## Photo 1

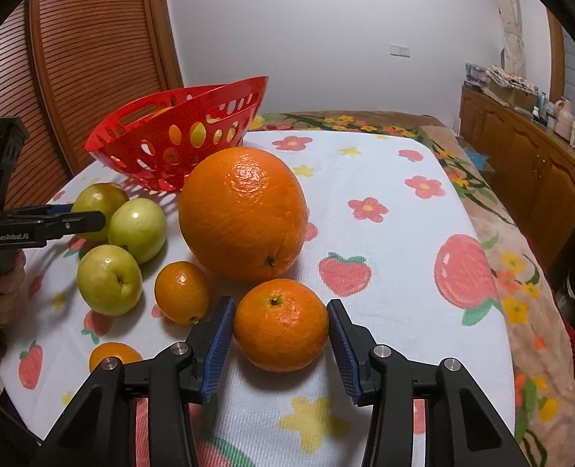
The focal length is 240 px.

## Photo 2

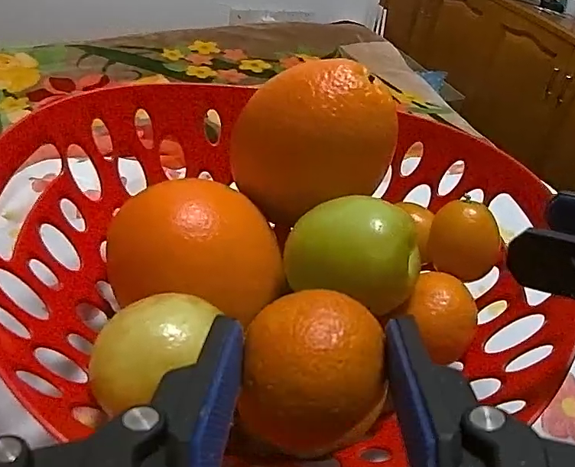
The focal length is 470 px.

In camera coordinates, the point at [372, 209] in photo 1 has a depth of 207 mm.
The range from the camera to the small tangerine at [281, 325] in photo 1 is 96 mm.
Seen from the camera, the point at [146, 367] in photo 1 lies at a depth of 66 mm.
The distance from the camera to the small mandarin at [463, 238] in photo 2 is 200 mm.
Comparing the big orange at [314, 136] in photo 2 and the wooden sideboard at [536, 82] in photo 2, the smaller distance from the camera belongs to the big orange.
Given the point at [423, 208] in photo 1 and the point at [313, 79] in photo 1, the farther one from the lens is the point at [313, 79] in photo 1.
